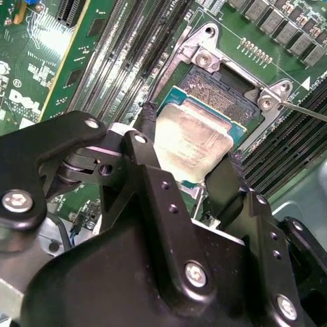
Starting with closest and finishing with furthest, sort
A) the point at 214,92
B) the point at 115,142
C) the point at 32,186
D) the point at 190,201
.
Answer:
the point at 32,186 → the point at 115,142 → the point at 214,92 → the point at 190,201

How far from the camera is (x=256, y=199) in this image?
120 mm

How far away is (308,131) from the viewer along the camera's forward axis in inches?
6.76

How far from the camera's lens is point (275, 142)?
6.89 inches

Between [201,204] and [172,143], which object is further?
[201,204]

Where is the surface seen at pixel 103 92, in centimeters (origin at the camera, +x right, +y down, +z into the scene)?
(-3.7, -4.3, 16.4)

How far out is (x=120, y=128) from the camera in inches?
4.71

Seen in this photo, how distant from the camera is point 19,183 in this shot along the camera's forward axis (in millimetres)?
66

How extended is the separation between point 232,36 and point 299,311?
0.131 meters

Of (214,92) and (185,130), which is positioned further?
(214,92)

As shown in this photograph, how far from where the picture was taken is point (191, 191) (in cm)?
20.8

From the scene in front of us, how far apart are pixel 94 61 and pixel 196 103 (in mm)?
64

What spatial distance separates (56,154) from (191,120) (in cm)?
7.3

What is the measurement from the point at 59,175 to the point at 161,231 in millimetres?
50

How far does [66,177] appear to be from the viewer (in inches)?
3.89

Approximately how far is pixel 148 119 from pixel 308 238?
0.087m

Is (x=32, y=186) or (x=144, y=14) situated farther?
(x=144, y=14)

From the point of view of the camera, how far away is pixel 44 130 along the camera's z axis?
8.7cm

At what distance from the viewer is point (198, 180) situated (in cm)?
16.1

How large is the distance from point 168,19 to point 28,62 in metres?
0.086

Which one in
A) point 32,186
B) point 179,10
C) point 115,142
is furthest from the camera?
point 179,10

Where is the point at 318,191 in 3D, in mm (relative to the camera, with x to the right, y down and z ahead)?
(107, 19, 184)

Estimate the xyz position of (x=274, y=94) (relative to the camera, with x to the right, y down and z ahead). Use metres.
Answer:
(0.066, -0.041, 0.158)
